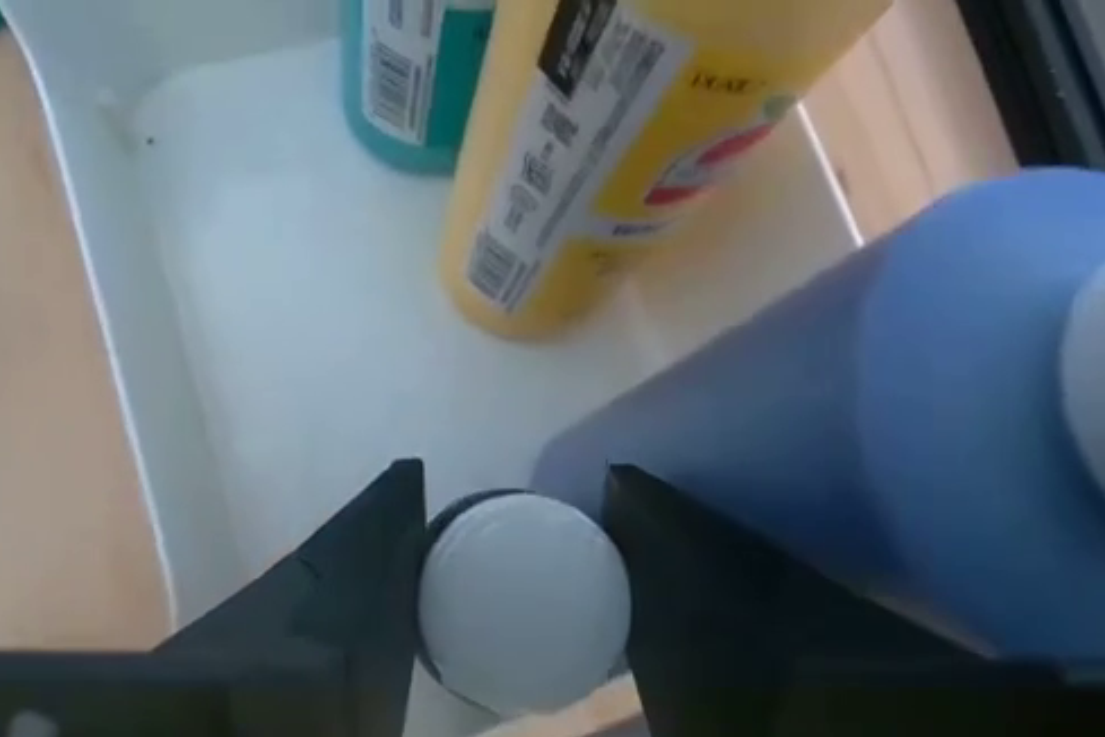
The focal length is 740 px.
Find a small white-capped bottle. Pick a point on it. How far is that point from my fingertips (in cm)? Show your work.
Where the fingertips would meet: at (529, 535), depth ≈ 10.9 cm
Small white-capped bottle: at (520, 593), depth ≈ 8.7 cm
Forward = object depth - fingertip depth = 8.7 - 10.9 = -2.2 cm
Right of the fingertips ≈ -0.3 cm
Down from the fingertips ≈ 0.3 cm
Total distance = √(forward² + right² + down²) = √((-2.2)² + (-0.3)² + 0.3²) = 2.2 cm
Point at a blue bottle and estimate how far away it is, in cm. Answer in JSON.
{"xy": [938, 430], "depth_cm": 6.0}
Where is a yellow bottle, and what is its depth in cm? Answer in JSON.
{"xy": [645, 136], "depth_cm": 10.3}
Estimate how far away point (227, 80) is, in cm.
20.4
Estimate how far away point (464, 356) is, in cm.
19.9
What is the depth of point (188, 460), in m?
0.18
